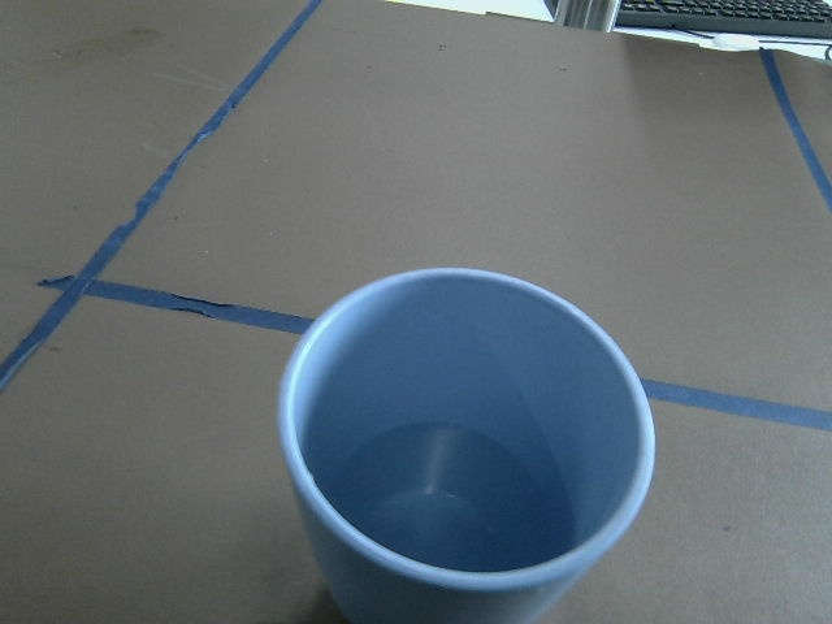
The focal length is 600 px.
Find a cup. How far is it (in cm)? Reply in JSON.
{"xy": [466, 423], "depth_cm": 19.0}
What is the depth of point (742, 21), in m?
0.823
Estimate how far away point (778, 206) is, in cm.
37.3
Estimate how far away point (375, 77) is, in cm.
45.0
